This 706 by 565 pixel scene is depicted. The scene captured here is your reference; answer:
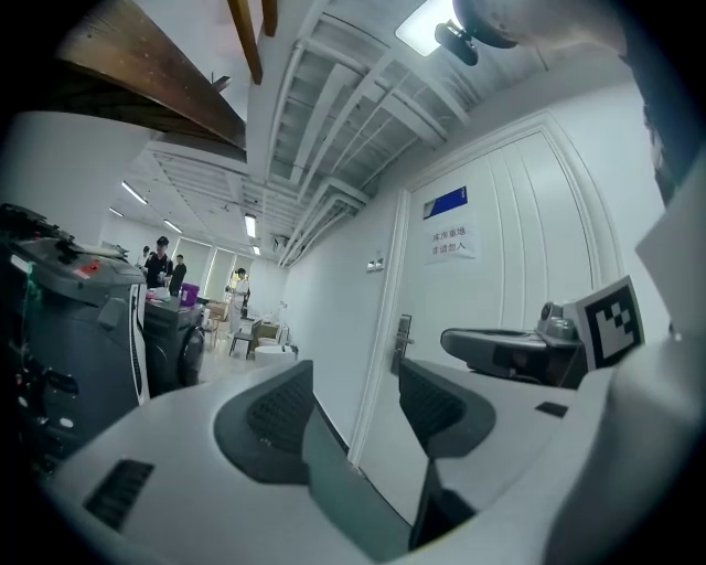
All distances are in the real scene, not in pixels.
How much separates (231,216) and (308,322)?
2.799 metres

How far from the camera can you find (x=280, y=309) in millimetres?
4662

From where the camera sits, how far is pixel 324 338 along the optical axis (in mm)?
1742

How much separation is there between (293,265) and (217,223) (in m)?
2.399

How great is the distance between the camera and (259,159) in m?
1.310

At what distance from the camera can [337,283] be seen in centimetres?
182.3

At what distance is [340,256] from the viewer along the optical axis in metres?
1.952

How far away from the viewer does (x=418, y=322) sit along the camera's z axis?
0.800 metres

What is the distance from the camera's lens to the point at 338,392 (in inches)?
49.03

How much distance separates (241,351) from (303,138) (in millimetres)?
3637

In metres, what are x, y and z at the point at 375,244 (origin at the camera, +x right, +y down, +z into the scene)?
(0.160, -0.291, 1.336)

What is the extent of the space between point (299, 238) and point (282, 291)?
228.6 centimetres

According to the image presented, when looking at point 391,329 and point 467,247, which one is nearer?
point 467,247

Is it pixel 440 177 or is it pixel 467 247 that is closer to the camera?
pixel 467 247

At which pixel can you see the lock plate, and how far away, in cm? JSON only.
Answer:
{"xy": [399, 337], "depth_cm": 86.2}

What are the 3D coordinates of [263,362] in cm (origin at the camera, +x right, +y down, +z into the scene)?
(-141.4, 126.0, 220.4)

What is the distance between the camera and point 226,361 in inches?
87.73
